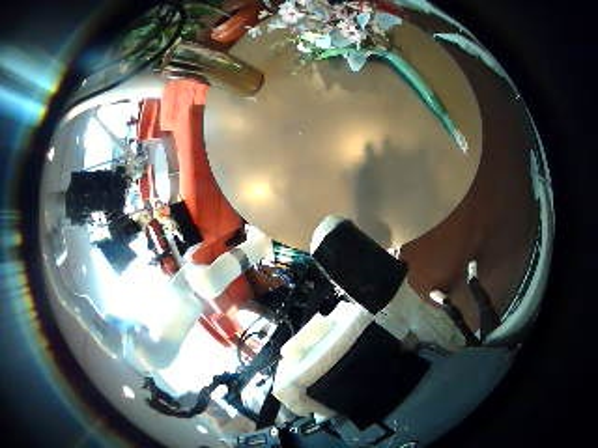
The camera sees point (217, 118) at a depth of 407 mm.
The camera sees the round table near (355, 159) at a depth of 280 mm.
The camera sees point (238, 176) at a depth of 442 mm.
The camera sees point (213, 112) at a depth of 407 mm.
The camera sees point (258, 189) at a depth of 420 mm.
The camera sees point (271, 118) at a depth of 330 mm.
